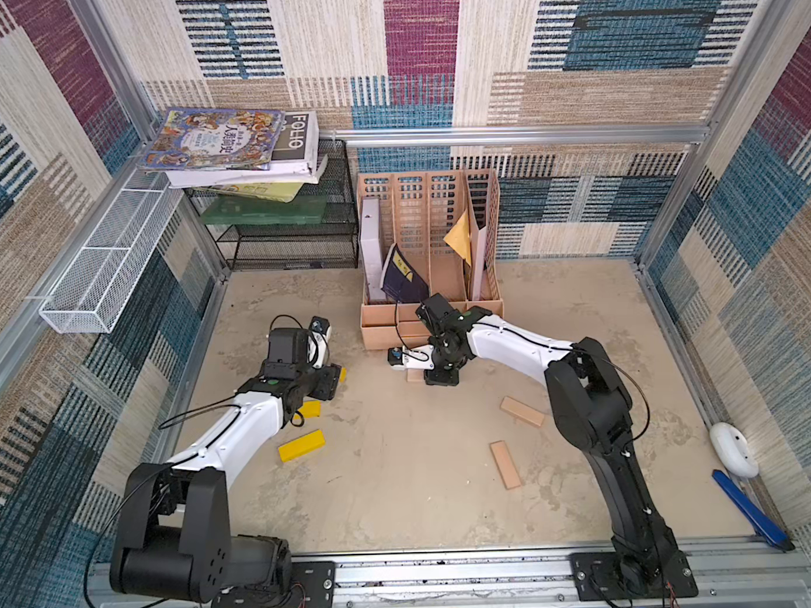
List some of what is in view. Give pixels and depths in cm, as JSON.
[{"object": "dark navy booklet", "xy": [400, 279], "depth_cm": 107.1}, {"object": "black wire shelf rack", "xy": [307, 227], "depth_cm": 118.1}, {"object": "white round device", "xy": [730, 444], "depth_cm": 85.6}, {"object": "white folder in organizer", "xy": [371, 231], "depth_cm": 100.2}, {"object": "black and white Folio book", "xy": [296, 159], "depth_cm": 81.7}, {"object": "colourful illustrated book", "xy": [197, 144], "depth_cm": 81.9}]
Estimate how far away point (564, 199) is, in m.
1.127
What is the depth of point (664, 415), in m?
0.947
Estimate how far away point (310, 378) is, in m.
0.781
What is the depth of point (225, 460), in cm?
48.3
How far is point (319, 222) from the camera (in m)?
0.964
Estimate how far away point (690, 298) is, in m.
1.077
